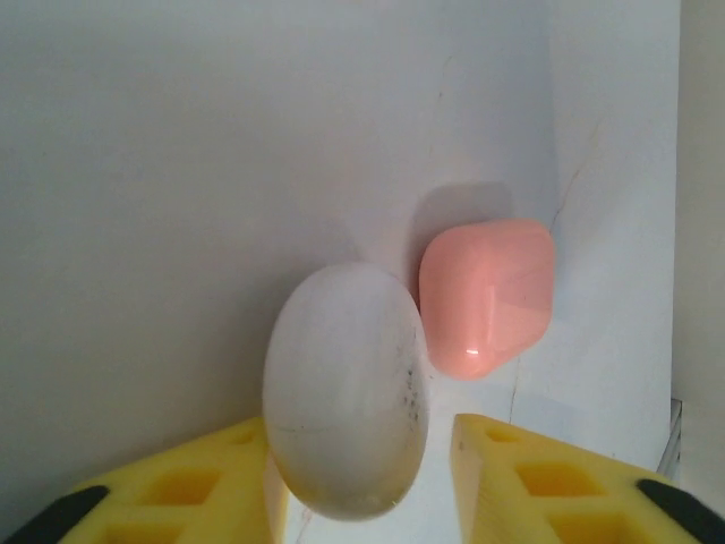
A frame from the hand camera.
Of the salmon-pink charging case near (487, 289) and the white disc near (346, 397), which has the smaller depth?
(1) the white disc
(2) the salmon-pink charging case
1
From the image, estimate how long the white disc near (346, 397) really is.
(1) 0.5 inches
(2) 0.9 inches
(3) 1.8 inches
3
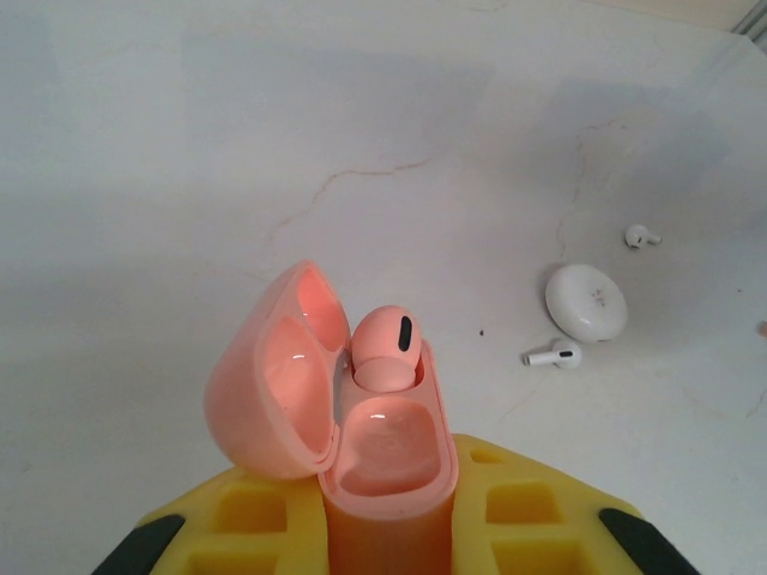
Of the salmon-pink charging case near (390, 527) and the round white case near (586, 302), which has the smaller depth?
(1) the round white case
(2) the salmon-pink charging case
2
